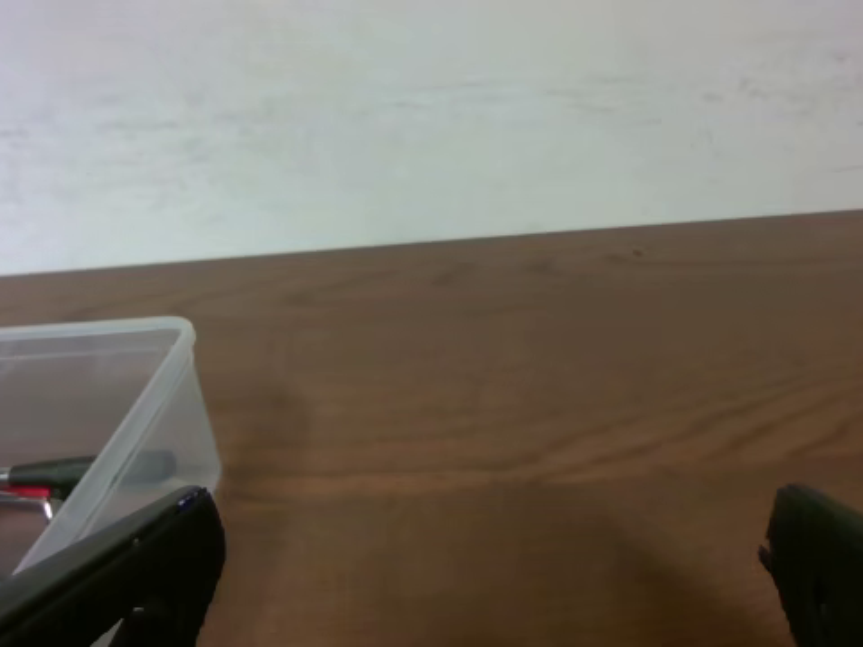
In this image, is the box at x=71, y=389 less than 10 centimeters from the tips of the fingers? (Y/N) N
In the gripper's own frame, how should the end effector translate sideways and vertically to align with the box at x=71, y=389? left 23.0 centimeters, down 9.6 centimeters
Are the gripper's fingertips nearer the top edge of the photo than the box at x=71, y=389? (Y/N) N
